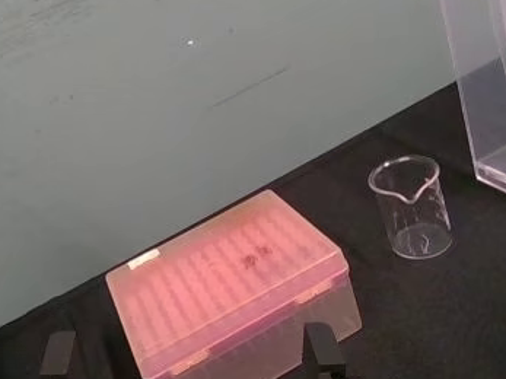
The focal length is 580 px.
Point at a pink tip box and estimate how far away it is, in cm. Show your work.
Pixel: (228, 293)
Edges: (134, 358), (341, 249)
Apparent span = √((341 - 134)² + (358 - 249)²) = 234 px
Actual span ≈ 11.7 cm
Depth = focal length × actual span / apparent span = 580 × 11.7 / 234 = 29.0 cm
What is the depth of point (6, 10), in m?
0.60
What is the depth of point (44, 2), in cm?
60.6
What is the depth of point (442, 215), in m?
0.33
